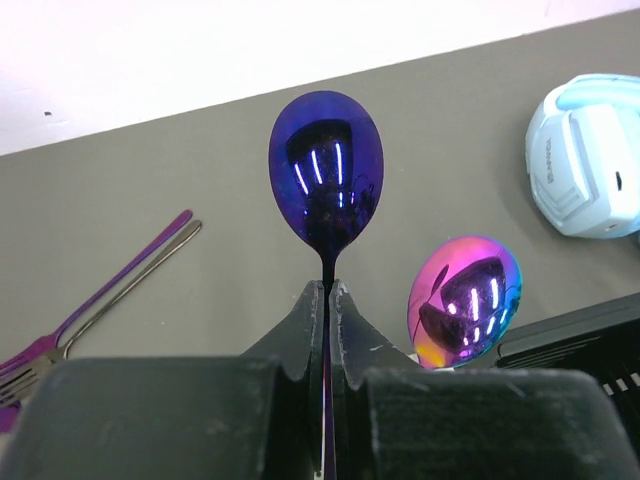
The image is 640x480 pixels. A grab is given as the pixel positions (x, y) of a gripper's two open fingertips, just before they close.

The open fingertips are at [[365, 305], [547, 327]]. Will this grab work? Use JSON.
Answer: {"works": true}

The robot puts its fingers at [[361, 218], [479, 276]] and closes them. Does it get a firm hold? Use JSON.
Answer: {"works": false, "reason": "finger_hits_object"}

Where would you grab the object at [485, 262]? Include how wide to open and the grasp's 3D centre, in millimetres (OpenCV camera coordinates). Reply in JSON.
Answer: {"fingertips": [[392, 273], [521, 351]], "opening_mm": 64, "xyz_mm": [58, 32, 176]}

